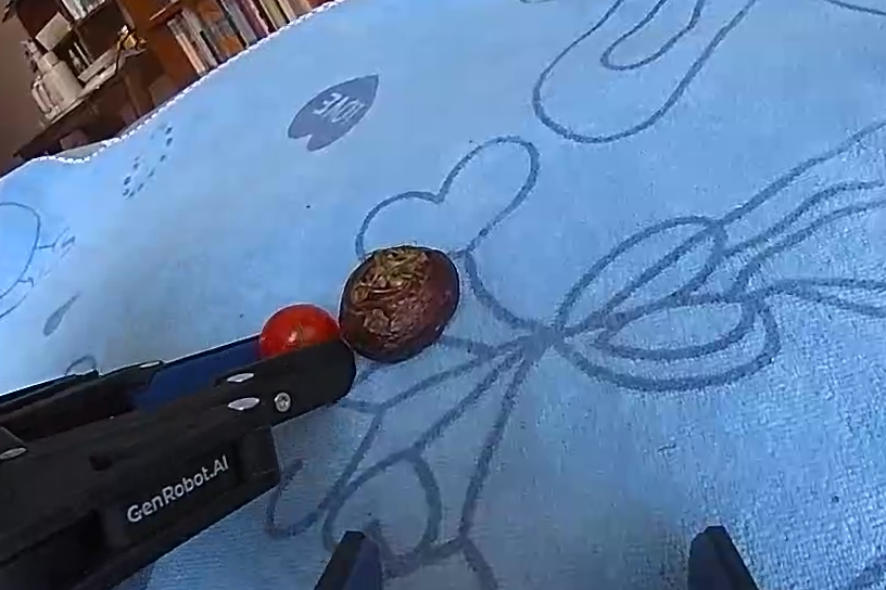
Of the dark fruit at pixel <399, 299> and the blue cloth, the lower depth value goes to the blue cloth.
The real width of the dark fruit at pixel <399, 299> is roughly 0.036 metres.
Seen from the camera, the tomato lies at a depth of 0.202 metres.
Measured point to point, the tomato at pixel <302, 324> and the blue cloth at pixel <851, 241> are 0.165 metres apart.
